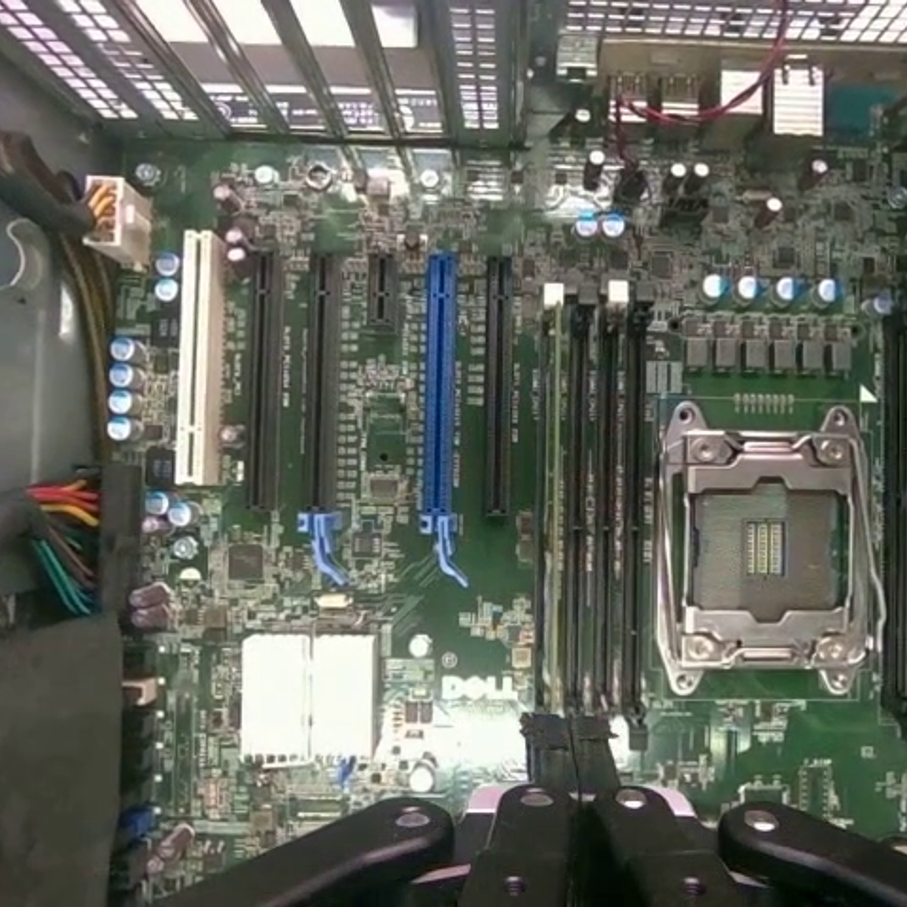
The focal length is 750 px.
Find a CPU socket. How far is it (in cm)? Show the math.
Pixel: (766, 571)
Opposite edges: (767, 432), (770, 668)
Span in the image = sqrt((770 - 767)^2 + (668 - 432)^2) = 236 px
Real span: about 8.3 cm
Distance from the camera = focal length * real span / span in the image = 750 * 8.3 / 236 = 26.4 cm
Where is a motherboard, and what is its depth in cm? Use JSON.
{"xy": [505, 435], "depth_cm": 26.4}
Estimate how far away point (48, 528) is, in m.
0.22
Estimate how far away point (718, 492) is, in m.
0.26
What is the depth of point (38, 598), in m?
0.22
